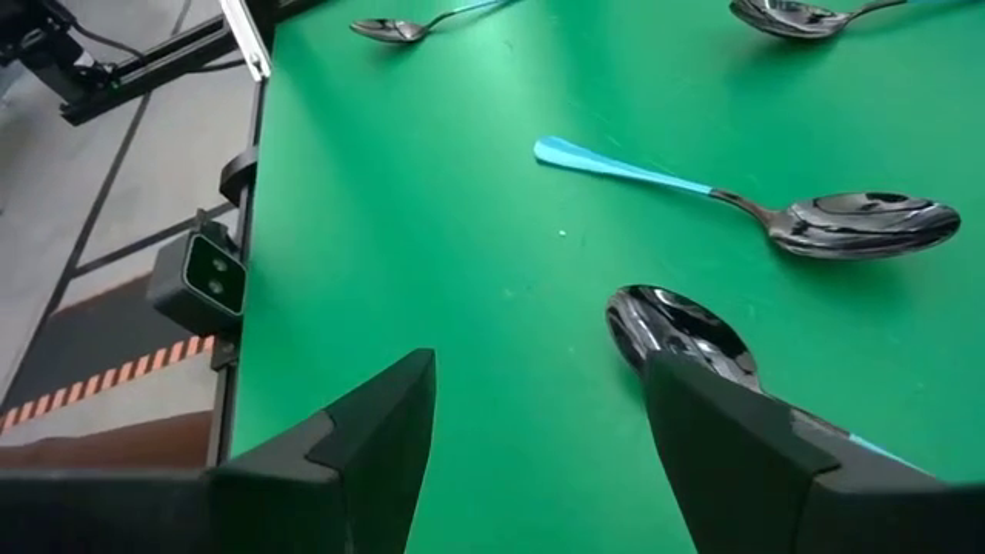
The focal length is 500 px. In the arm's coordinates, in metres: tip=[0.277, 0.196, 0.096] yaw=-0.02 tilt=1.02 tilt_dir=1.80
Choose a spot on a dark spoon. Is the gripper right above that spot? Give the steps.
Dark spoon: pixel (805, 25)
Where the gripper would land: (626, 475)
Offset right in the picture ≈ 0.136 m
Offset up in the picture ≈ 0.232 m
Picture right, in the arm's axes = (cos(yaw), sin(yaw)) = (cos(-0.02), sin(-0.02)) = (1.000, -0.020)
Picture up, in the arm's axes = (-sin(yaw), cos(yaw)) = (0.020, 1.000)
Move = offset right × picture right + offset up × picture up = 0.136 × (1.000, -0.020) + 0.232 × (0.020, 1.000) = (0.141, 0.229) m
Target = tip + move = (0.277, 0.196) + (0.141, 0.229) = (0.418, 0.425) m
Length of the move = √(0.141² + 0.229²) = 0.269 m
Lined up (within 0.02 m)? 0.269 ≥ 0.02, so no
